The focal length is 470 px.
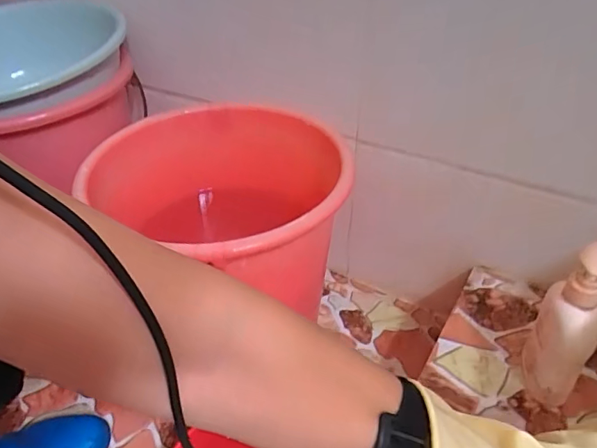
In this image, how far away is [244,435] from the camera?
0.248m

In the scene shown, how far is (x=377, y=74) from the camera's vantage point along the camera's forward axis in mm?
533

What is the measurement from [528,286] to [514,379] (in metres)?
0.171

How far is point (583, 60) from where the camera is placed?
1.410 ft

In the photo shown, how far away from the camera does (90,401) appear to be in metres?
0.659

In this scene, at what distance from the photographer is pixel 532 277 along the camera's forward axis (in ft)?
2.234

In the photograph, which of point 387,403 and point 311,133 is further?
point 311,133

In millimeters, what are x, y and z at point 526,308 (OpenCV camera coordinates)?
(297, 111, 636)

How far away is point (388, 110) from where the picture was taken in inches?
23.62

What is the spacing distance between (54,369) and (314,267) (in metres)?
0.441

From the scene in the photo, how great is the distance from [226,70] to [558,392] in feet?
2.097

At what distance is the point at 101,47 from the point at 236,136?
0.899 ft

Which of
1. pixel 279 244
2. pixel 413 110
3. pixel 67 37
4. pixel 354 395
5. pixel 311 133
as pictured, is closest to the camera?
pixel 354 395

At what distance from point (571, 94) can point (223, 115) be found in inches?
16.50

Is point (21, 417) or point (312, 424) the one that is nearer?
point (312, 424)

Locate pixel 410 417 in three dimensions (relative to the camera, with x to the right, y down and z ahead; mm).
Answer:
(65, 112, 278)

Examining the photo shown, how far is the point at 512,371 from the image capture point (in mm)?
562

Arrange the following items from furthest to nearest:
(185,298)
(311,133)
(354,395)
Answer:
(311,133) > (354,395) > (185,298)

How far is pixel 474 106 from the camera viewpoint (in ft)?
1.725

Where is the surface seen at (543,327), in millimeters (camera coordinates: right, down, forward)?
(253, 107, 505)

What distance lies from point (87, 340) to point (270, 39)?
1.651ft

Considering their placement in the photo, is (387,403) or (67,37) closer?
(387,403)

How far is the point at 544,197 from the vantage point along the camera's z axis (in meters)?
0.609
